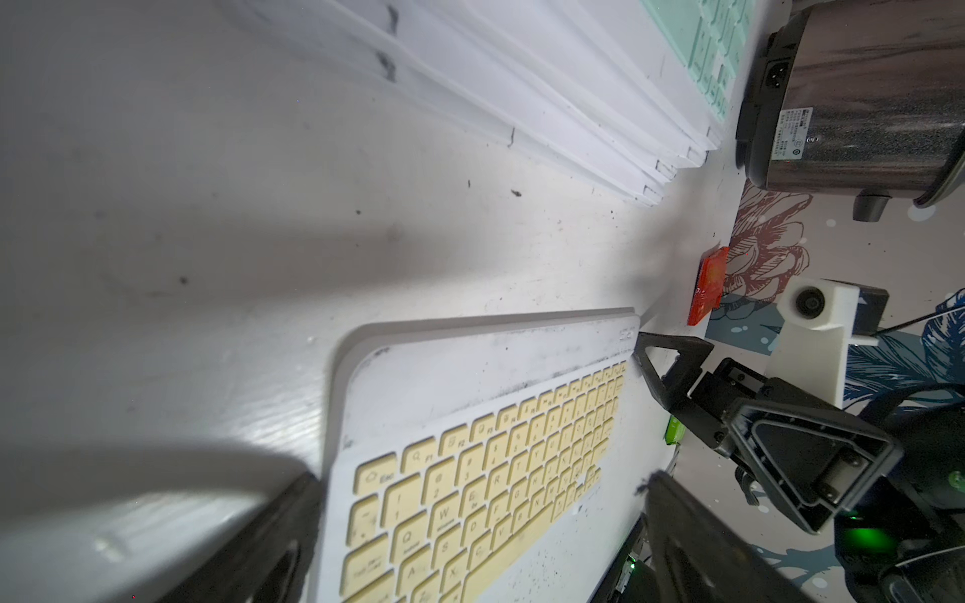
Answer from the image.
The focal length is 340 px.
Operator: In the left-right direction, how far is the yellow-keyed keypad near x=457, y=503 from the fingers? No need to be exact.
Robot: left: 0.01 m
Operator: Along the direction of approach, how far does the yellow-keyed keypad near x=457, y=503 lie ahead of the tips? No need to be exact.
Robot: approximately 0.03 m
